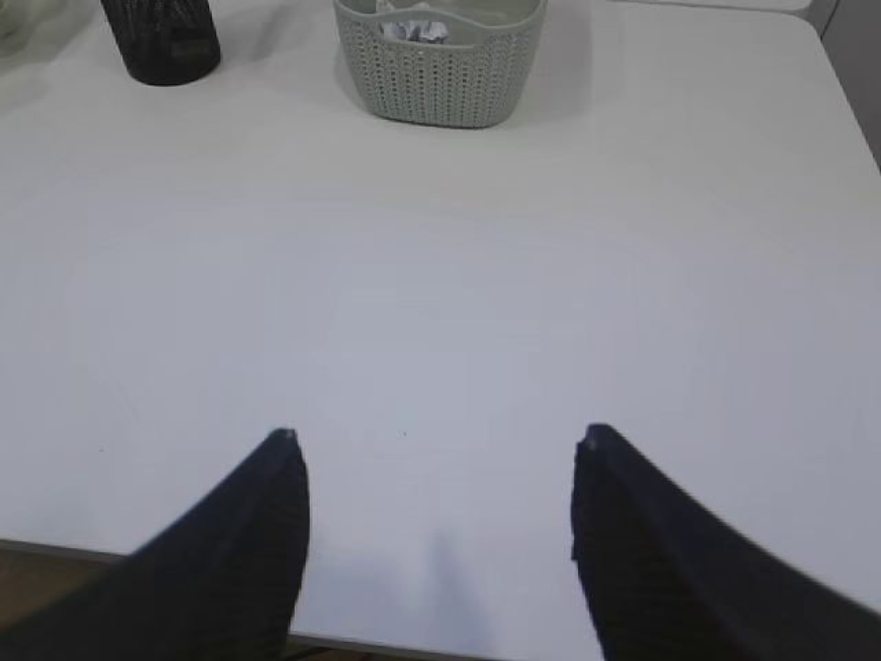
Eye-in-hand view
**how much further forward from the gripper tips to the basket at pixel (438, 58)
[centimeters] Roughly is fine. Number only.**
40

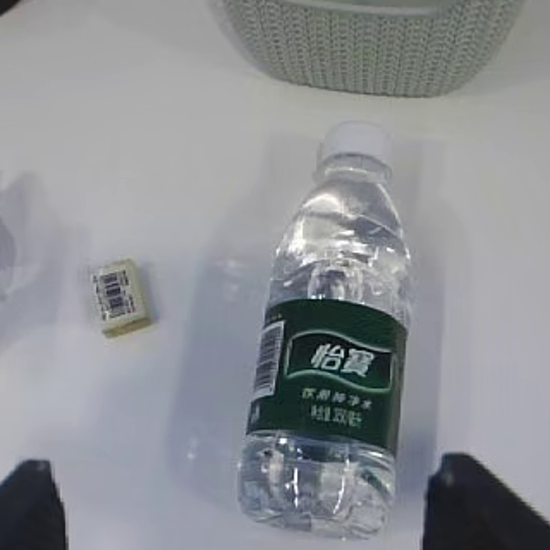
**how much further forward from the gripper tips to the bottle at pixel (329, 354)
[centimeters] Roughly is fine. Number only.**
18

